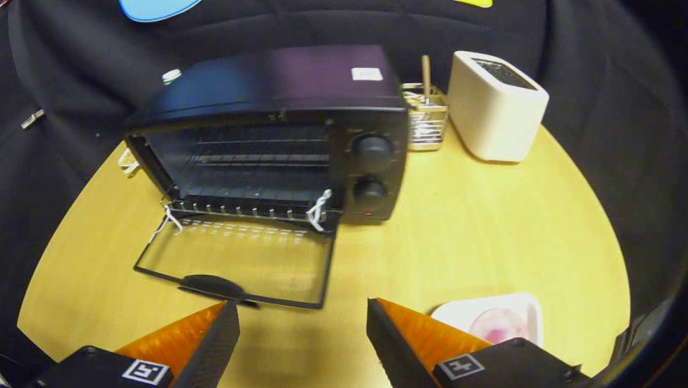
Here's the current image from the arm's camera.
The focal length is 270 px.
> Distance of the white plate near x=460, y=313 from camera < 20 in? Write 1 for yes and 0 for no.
1
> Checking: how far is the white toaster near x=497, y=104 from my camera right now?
14.2 in
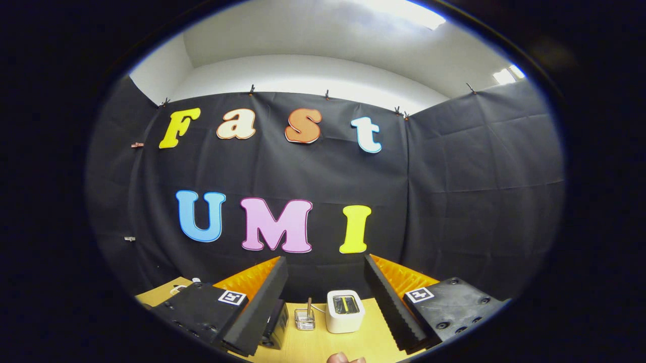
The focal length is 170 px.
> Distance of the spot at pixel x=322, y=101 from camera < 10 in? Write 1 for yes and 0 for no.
0
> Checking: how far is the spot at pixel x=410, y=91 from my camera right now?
56.5 in
